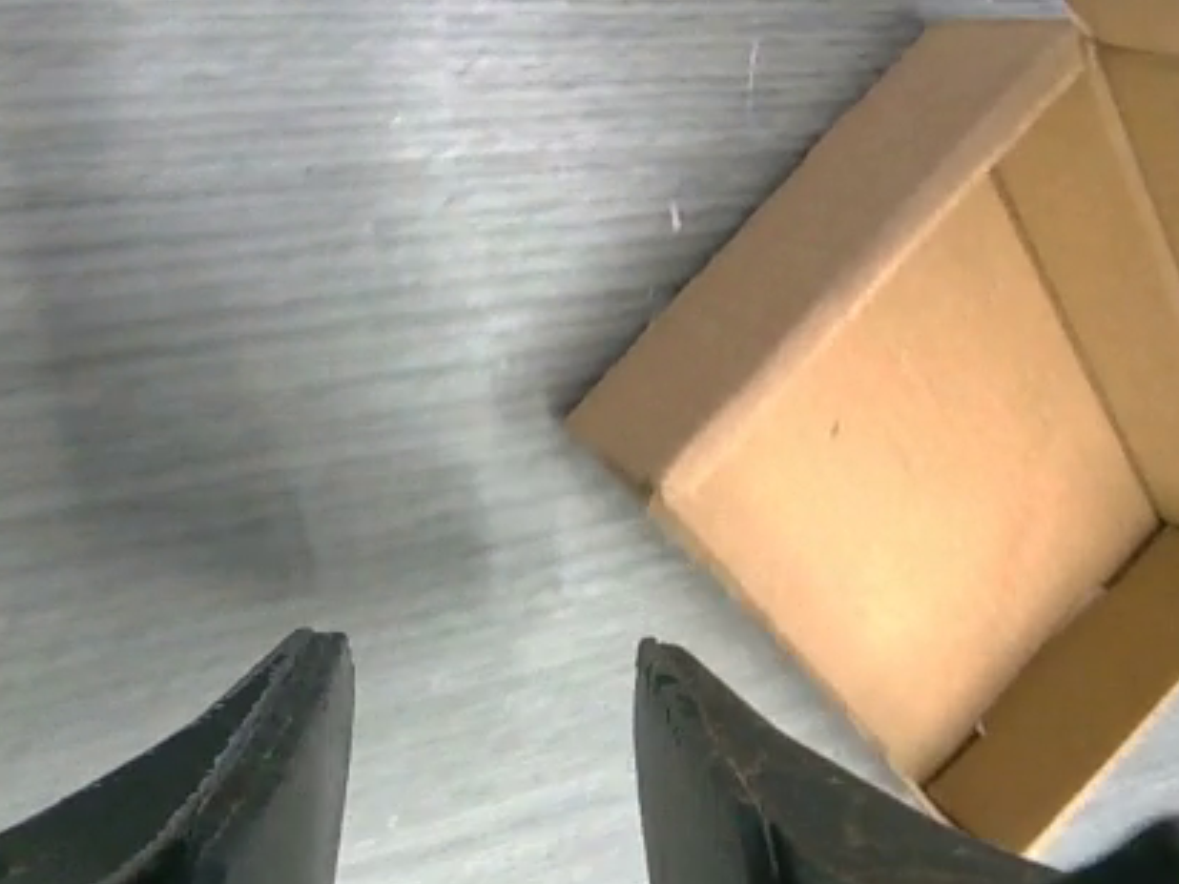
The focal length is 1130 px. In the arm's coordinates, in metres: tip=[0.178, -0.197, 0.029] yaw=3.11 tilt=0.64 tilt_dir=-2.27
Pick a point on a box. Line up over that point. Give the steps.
Box: pixel (1063, 347)
Where the gripper would land: (431, 598)
Offset right in the image ≈ 0.122 m
Offset up in the image ≈ 0.027 m
Image right, in the arm's axes = (cos(yaw), sin(yaw)) = (cos(3.11), sin(3.11)) = (-1.000, 0.032)
Image up, in the arm's axes = (-sin(yaw), cos(yaw)) = (-0.032, -1.000)
Move = offset right × image right + offset up × image up = 0.122 × (-1.000, 0.032) + 0.027 × (-0.032, -1.000) = (-0.123, -0.023) m
Goal = tip + move = (0.178, -0.197) + (-0.123, -0.023) = (0.055, -0.220) m
Length of the move = √((-0.123)² + (-0.023)²) = 0.125 m
Lined up already (within 0.02 m)? 0.125 ≥ 0.02, so no
